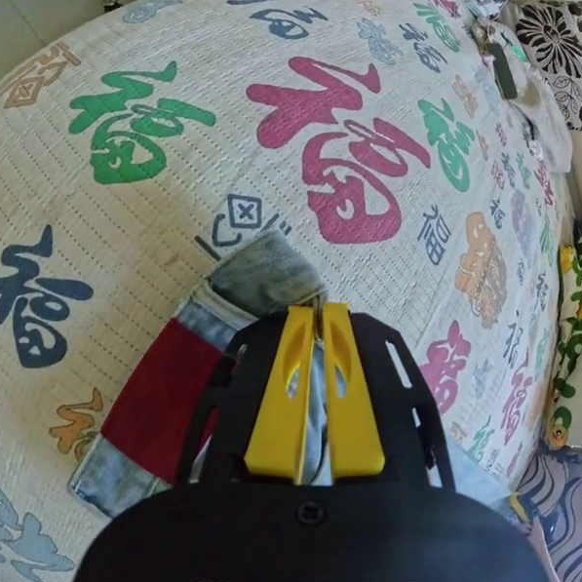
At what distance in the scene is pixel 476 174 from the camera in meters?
0.44

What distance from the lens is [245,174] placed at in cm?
23.9

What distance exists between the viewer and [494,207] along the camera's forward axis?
471 mm

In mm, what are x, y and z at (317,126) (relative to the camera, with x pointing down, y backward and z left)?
(-184, -273, -26)

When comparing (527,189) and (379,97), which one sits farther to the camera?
(527,189)

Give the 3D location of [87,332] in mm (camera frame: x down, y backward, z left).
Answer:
(31, -180, 160)

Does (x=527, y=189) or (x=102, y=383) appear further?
(x=527, y=189)

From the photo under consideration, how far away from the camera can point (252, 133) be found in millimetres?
242

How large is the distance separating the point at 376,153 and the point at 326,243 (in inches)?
5.88

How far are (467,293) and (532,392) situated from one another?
654 mm

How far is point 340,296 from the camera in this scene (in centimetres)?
28.4

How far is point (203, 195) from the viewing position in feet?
0.73

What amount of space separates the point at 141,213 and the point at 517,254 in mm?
747

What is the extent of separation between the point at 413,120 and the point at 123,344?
46.9 centimetres

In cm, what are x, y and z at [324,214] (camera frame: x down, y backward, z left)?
(-7.9, -27.6, -3.4)

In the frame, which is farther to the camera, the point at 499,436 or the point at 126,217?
the point at 499,436

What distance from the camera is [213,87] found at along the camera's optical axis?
223 mm

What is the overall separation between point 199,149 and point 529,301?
822 millimetres

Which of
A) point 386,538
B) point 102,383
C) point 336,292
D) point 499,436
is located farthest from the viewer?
point 499,436

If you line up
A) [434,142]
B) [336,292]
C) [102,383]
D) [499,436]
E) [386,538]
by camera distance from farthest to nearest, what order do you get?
[499,436], [434,142], [336,292], [102,383], [386,538]

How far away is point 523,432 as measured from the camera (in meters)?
0.65

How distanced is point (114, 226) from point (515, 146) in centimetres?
97.2

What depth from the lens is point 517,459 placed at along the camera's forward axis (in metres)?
0.66
